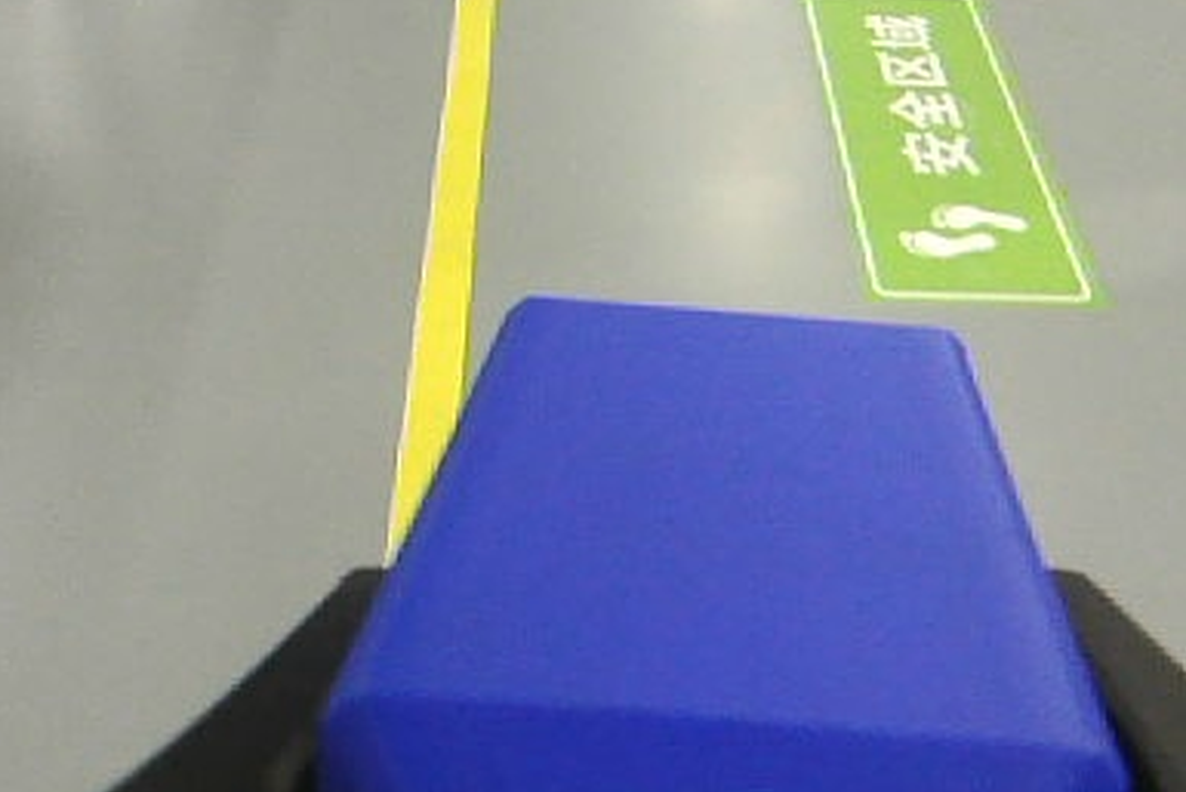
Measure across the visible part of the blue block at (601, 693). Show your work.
Physical size ≈ 4.7 cm
Edge pixels: (334, 693), (1098, 693)
Apparent size = 1098 − 334 = 764 px
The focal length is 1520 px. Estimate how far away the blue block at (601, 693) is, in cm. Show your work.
Distance from the camera = focal length × physical size / apparent size = 1520 × 4.7 / 764 = 9.4 cm
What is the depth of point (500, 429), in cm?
12.7
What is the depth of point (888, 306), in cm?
176.9
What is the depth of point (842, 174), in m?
1.97
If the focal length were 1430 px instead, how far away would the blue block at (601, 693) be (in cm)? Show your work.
Distance from the camera = focal length × physical size / apparent size = 1430 × 4.7 / 764 = 8.8 cm
